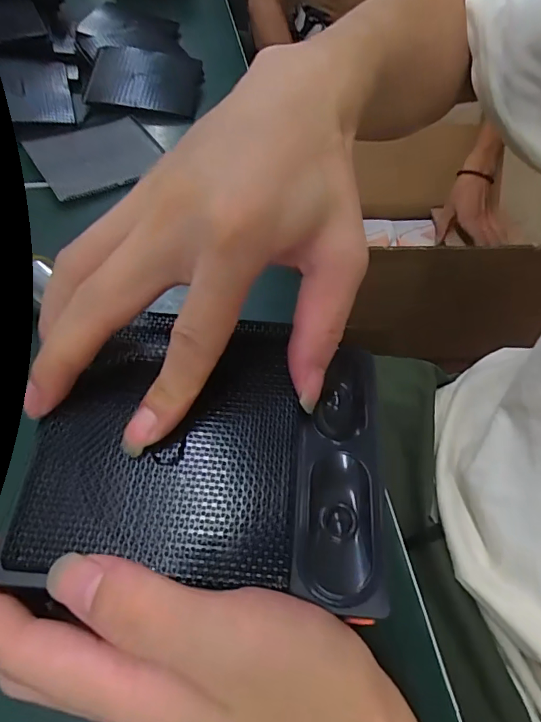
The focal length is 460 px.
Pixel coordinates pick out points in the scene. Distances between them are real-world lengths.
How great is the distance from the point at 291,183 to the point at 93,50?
483mm

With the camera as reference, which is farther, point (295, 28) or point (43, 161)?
point (295, 28)

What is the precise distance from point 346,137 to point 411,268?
1.489ft

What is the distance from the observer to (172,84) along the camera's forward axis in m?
0.511

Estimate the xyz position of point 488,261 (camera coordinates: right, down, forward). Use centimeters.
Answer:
(28.7, -13.1, 61.2)

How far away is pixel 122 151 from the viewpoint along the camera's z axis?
0.432 m

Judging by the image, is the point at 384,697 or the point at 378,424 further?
the point at 378,424

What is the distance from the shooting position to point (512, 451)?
369 mm

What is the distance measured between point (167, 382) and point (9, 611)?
0.297 feet

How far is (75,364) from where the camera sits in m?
0.174

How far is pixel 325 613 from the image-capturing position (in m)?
0.154

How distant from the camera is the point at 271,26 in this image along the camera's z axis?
79.2cm

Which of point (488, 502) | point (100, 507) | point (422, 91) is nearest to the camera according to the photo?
point (100, 507)

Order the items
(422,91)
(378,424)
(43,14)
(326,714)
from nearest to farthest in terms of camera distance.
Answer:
(326,714) → (422,91) → (378,424) → (43,14)

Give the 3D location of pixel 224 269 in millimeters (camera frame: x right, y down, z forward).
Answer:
(-16, -32, 161)

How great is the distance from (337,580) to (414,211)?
35.20 inches

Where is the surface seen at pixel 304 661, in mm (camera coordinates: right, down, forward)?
(10, 89, 137)

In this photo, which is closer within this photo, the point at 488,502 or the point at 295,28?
the point at 488,502

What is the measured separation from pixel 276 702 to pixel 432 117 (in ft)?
1.171

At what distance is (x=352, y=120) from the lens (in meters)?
0.197

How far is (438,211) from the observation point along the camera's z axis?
91.7 centimetres

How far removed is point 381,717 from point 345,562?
45mm

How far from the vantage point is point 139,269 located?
0.168 meters
